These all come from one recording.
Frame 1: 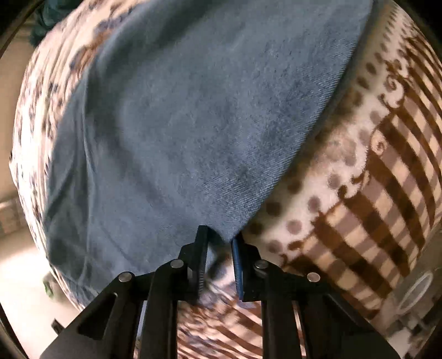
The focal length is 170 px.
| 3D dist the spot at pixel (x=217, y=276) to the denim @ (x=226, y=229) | 0.05 metres. |
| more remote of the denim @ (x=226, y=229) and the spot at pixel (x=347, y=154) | The denim @ (x=226, y=229). |
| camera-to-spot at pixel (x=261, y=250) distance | 0.10 metres. |
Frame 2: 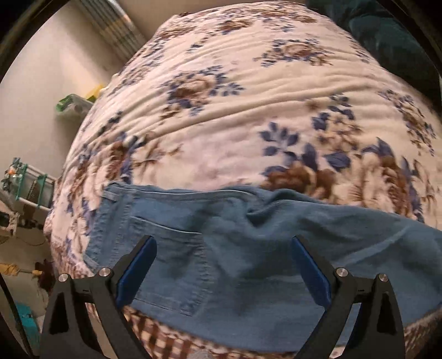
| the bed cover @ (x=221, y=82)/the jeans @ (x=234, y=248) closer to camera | The jeans. |
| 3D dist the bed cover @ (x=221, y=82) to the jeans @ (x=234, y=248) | 0.34 metres. |
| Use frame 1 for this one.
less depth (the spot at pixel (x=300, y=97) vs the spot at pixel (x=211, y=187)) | The spot at pixel (x=300, y=97). |
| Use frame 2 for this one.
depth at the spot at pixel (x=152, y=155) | 0.32 metres. |
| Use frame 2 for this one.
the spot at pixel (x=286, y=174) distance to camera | 0.24 metres. |
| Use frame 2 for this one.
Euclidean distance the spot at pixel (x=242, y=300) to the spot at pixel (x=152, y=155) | 0.30 metres. |
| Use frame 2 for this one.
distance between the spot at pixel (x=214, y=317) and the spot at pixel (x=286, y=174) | 0.23 metres. |
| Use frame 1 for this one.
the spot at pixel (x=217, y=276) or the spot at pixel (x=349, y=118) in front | The spot at pixel (x=349, y=118). |
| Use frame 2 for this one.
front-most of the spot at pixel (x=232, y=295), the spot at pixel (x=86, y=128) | The spot at pixel (x=232, y=295). |
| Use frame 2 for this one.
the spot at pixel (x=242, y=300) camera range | 0.18 metres. |
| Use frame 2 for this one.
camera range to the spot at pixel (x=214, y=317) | 0.18 metres. |
